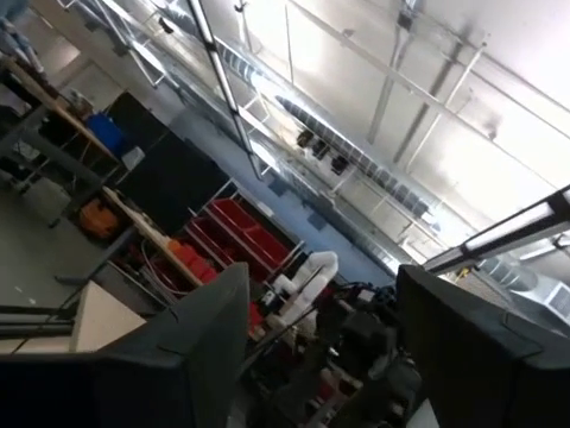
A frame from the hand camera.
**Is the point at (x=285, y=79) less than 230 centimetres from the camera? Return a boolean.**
false

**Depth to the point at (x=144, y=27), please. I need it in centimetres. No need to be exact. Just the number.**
502

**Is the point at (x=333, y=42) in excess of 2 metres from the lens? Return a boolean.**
true

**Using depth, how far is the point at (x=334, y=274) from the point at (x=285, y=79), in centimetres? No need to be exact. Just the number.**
250

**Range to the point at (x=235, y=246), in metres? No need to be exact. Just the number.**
4.63

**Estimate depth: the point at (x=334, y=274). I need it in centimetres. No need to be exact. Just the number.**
298

